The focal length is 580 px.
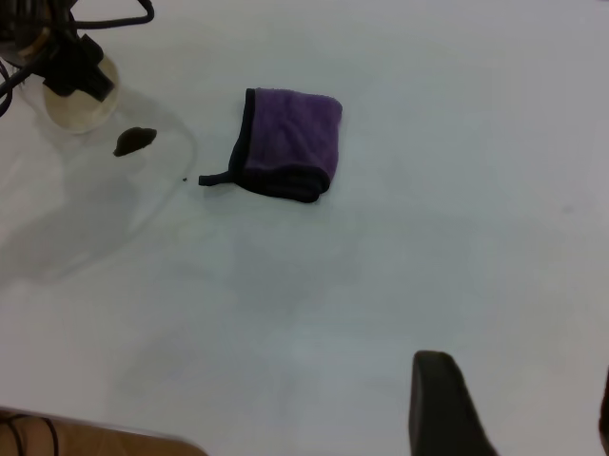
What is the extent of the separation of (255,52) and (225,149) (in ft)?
0.473

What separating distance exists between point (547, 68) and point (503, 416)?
0.396 m

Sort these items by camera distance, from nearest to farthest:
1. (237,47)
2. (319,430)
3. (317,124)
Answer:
(319,430) < (317,124) < (237,47)

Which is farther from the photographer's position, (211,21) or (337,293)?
(211,21)

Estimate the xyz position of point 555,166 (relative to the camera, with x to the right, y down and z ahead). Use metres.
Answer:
(0.254, -0.066, 0.581)

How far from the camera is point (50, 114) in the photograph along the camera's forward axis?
59.2 centimetres

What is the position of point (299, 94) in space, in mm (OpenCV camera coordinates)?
(0, -147, 615)

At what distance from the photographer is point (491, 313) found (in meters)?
0.503

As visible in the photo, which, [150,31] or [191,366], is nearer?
[191,366]

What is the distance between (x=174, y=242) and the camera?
1.793ft

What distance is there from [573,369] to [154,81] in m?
0.510

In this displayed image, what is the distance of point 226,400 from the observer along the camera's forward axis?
470 millimetres

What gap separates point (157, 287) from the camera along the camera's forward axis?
1.718ft

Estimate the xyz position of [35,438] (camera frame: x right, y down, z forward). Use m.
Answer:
(-0.210, 0.164, 0.466)

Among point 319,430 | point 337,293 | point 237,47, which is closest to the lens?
point 319,430

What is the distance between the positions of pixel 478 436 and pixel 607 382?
451 millimetres

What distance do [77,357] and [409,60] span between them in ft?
1.529

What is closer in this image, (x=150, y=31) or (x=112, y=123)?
(x=112, y=123)

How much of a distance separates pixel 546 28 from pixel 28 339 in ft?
2.111

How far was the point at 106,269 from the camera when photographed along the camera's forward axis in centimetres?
53.4

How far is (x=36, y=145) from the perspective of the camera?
611mm

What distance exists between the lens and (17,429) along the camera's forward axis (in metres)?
0.468

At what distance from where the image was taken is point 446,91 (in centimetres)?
63.5
